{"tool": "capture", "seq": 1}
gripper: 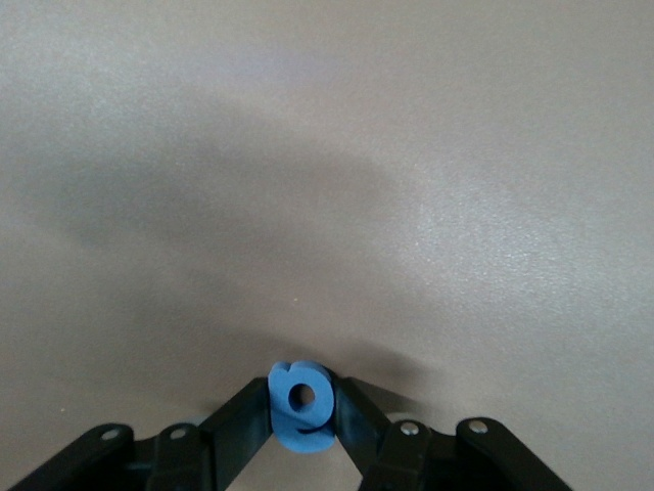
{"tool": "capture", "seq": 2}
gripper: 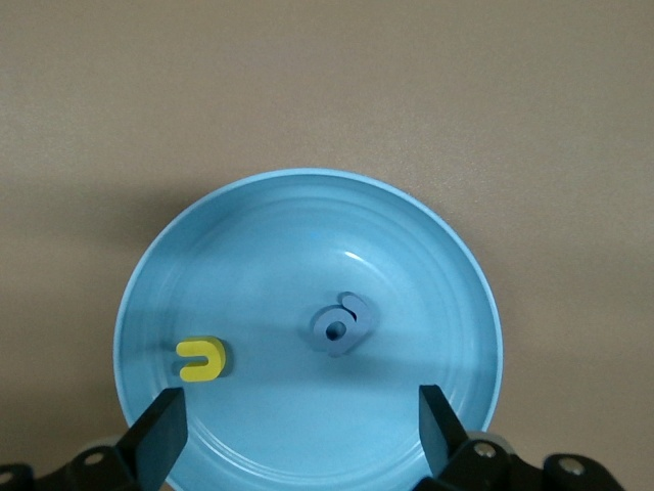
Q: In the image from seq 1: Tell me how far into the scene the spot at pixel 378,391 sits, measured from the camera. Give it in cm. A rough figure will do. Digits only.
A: 15
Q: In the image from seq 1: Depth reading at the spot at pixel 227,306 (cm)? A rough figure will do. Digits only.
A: 15
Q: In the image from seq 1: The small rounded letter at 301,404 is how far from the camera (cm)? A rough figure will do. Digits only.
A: 15
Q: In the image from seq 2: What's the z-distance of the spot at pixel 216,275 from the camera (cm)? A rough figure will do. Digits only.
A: 21
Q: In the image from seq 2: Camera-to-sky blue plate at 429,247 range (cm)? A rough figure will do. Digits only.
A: 21
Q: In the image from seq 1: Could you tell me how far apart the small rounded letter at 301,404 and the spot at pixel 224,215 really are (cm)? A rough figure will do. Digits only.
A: 8
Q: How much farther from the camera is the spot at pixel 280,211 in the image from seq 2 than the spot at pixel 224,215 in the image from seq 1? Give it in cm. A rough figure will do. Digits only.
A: 6
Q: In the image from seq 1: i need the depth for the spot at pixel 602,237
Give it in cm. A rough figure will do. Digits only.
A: 14
